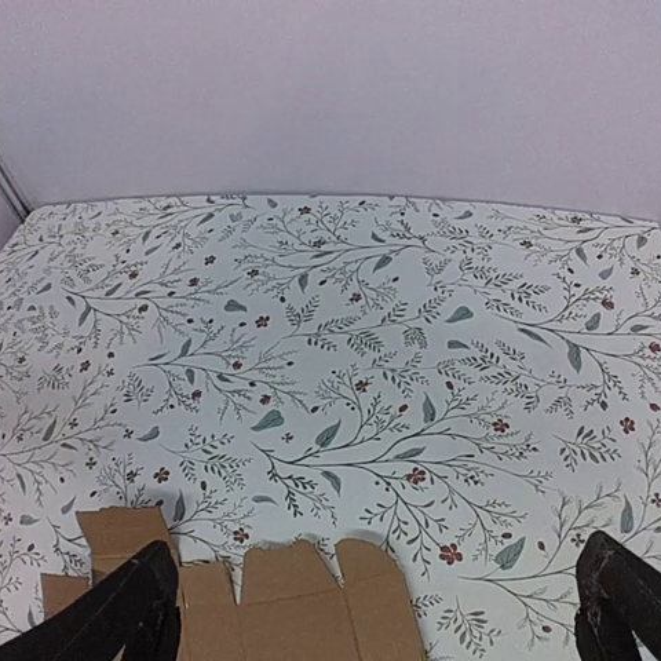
**Question:** The cardboard at 294,613, left of the hand or right of it?
**Answer:** left

**Question:** Along the tool's pointing axis, how far past the tip is the cardboard at 294,613 (millimeters)? Leave out the unit.
**Answer:** 139

**Question:** State the up/down offset of the cardboard at 294,613 from the gripper's pointing line in the tool frame. (Unit: millimeters) Leave out the unit. Count down as positive.
**Answer:** 259

